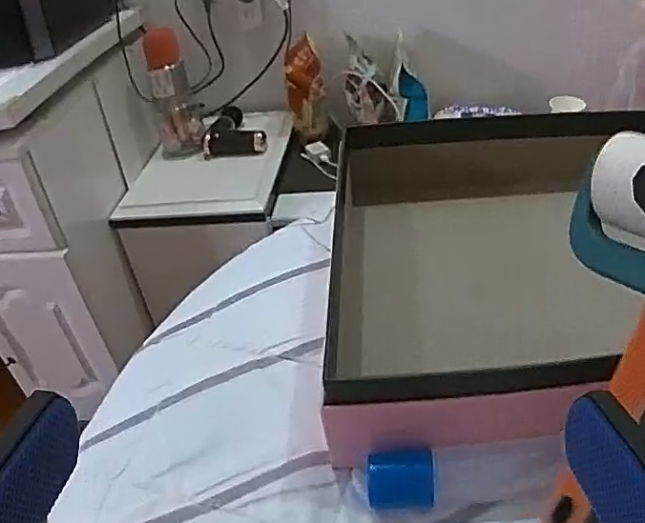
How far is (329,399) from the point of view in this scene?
0.758 ft

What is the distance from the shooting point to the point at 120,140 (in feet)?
3.489

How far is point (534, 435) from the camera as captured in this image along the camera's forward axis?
23.4 cm

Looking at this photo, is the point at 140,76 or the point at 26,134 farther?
the point at 140,76

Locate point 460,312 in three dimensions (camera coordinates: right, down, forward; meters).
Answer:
(0.077, 0.029, 0.321)

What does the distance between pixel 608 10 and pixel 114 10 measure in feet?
3.327

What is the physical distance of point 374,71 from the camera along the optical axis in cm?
106.9

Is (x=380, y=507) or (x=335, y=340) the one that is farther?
(x=335, y=340)

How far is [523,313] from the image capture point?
1.030 ft

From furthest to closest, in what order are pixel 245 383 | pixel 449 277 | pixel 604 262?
1. pixel 449 277
2. pixel 245 383
3. pixel 604 262

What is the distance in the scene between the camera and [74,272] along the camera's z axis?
2.979 ft

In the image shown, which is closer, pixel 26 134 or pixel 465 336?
pixel 465 336

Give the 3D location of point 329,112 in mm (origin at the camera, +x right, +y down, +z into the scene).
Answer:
(15, -307, 1190)

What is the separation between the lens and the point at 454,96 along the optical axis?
46.75 inches

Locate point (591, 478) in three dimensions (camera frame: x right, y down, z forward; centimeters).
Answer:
(5.0, 4.1, 9.6)

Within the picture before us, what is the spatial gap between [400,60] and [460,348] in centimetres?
92.6

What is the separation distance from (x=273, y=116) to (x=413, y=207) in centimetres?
87.0

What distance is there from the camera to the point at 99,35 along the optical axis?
3.209 feet

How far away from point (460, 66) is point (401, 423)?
105.6 centimetres

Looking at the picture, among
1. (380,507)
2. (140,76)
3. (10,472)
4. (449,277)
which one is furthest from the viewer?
(140,76)

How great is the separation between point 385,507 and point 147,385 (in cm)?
15.1

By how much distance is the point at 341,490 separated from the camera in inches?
9.71

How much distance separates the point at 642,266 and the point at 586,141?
0.801ft
